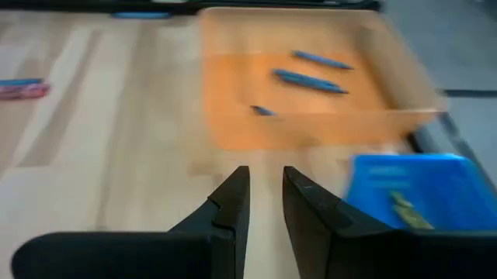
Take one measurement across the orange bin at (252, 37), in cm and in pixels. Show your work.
Real size: about 27.0 cm
Edges: (203, 79), (424, 74)
Apparent size = sqrt((424 - 203)^2 + (79 - 74)^2) = 221 px
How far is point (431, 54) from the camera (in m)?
1.876
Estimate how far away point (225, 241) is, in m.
0.043
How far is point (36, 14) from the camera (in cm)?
40.0
